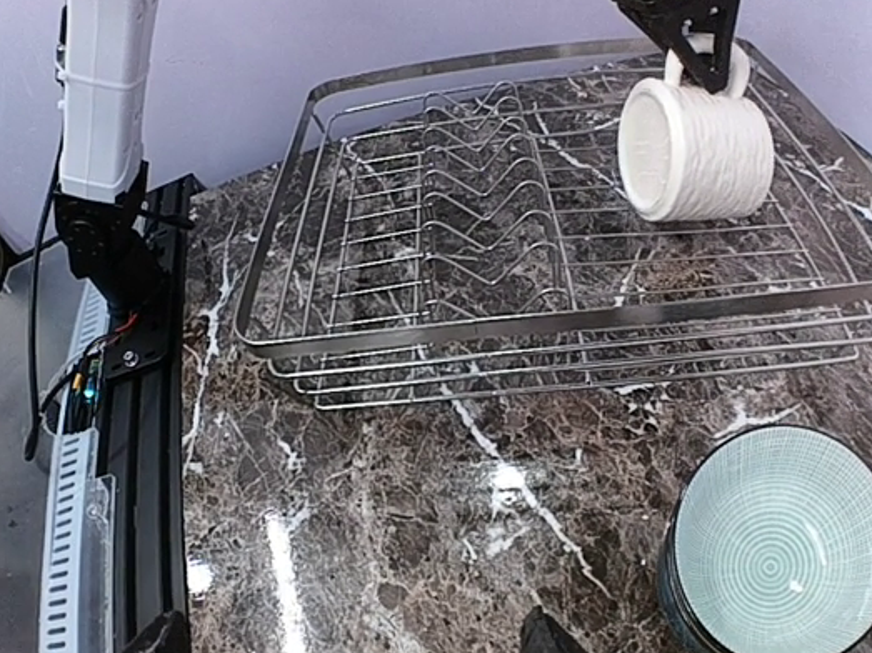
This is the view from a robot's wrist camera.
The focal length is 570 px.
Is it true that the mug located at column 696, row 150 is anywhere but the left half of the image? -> yes
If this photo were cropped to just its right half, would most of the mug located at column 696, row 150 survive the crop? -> yes
